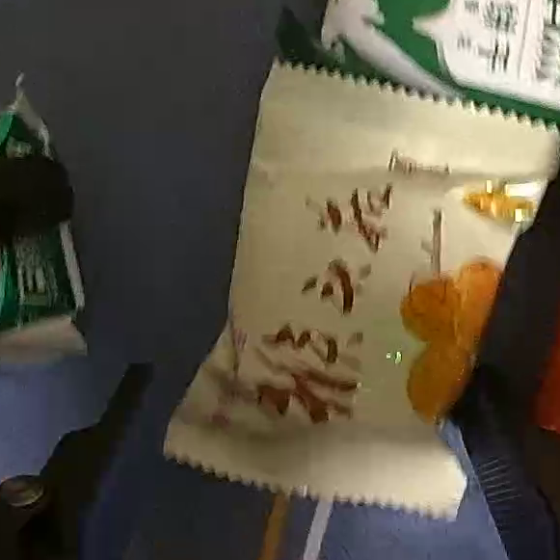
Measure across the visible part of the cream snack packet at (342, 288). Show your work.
Actual size ~ 5.0 cm
Opposite edges: (235, 258), (483, 328)
Size in the image = sqrt((483 - 235)**2 + (328 - 258)**2) = 258 px
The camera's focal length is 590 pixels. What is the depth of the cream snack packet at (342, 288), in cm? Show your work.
Distance from the camera = focal length * actual size / size in the image = 590 * 5.0 / 258 = 11.4 cm
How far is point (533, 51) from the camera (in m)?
0.106
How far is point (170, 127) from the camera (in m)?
0.147
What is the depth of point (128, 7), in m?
0.158
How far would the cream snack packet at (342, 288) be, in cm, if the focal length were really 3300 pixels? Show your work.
Distance from the camera = focal length * actual size / size in the image = 3300 * 5.0 / 258 = 64.0 cm
